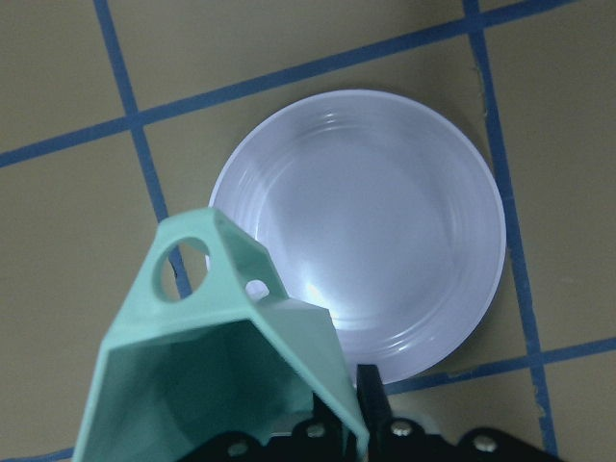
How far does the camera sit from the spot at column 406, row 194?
30.7 cm

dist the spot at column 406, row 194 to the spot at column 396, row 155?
2.8 cm

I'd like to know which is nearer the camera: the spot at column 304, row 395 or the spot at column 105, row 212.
the spot at column 304, row 395

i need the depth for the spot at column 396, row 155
30.2 cm

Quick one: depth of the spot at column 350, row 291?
32.2 cm

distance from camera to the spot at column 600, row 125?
29.4 cm

